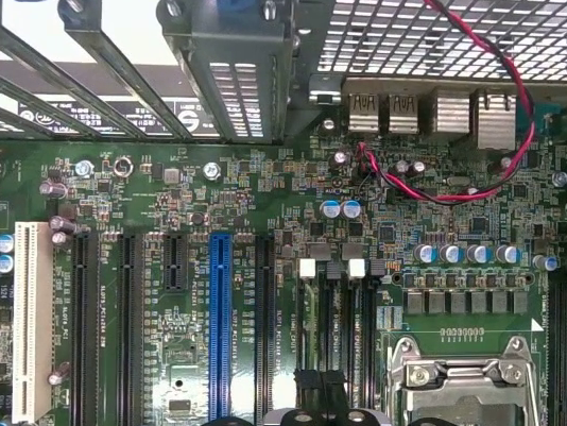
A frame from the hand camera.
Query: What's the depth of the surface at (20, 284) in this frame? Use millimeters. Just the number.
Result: 182
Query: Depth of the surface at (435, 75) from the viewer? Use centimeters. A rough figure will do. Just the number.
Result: 17
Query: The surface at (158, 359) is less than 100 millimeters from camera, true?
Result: no
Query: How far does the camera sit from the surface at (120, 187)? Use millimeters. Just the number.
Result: 199
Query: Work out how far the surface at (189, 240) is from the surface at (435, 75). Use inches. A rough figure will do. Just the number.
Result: 5
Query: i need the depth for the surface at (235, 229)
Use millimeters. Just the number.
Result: 199
